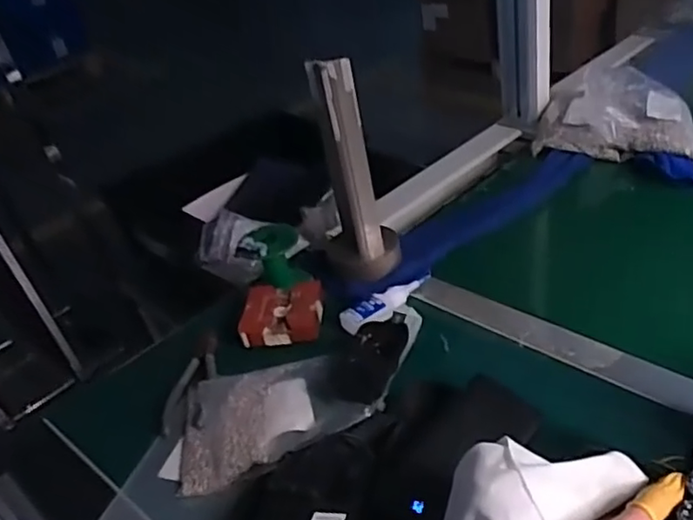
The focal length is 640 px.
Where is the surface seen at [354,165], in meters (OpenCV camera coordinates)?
(0.011, -0.099, 0.692)

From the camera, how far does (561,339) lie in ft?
2.005

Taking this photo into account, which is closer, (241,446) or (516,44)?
(241,446)

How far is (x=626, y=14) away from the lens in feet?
7.775

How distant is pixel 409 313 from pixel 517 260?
504mm

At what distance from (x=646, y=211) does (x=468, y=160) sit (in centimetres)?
28.0

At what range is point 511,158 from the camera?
99.9cm

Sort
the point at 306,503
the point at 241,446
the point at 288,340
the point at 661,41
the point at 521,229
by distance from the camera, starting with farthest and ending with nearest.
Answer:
the point at 661,41 > the point at 521,229 > the point at 288,340 > the point at 241,446 > the point at 306,503

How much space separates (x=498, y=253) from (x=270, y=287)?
0.518m

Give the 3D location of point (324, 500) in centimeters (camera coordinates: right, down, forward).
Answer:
(-1.5, 17.6, 46.6)

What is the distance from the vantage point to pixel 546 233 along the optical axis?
1128mm

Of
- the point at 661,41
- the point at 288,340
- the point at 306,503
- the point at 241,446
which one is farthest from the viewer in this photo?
the point at 661,41

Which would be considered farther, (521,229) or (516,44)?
(521,229)

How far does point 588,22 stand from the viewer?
91.72 inches

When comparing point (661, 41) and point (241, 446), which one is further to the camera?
point (661, 41)

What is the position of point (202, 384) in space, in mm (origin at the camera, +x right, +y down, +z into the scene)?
(-136, 121, 637)

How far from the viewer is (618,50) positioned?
4.016 ft

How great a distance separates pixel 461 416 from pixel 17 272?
1.029 metres

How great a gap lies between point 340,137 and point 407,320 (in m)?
0.200

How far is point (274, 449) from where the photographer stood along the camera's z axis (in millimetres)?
569

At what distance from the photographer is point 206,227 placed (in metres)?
1.127

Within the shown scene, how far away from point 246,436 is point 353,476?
0.132m

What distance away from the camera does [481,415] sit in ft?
1.728
